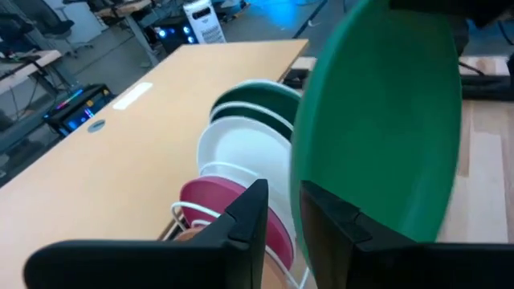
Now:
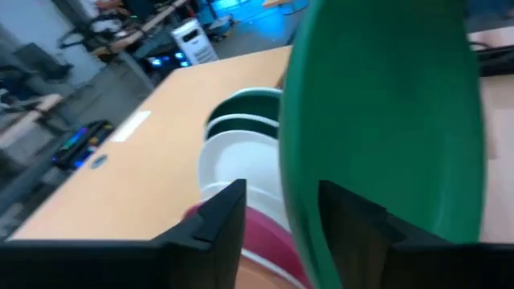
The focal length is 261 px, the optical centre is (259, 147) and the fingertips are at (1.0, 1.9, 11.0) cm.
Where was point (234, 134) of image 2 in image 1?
[237, 121]
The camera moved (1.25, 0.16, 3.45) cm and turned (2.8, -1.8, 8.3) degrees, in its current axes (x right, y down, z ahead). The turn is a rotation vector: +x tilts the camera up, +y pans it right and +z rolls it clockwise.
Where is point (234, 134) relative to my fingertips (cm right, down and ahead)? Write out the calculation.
In image 1: (237, 121)
Lens distortion: small
With the camera's turn undone = (237, 121) rotated by (-2.8, 1.8, -8.3) degrees = (243, 137)
Disparity in x = 243 - 234 = 9 px, too small to triangulate
Estimated depth ~ 36.2 cm
Right of the camera = (x - centre x) * depth / focal length = (234 - 259) * 36.2 / 261 = -3.5 cm
Down from the camera = (y - centre y) * depth / focal length = (134 - 147) * 36.2 / 261 = -1.8 cm
Offset = (right, down, depth) - fingertips = (-3.5, -1.8, 36.2) - (1.0, 1.9, 11.0) = (-4.5, -3.7, 25.2) cm
Would the fingertips close on that exact spot? no
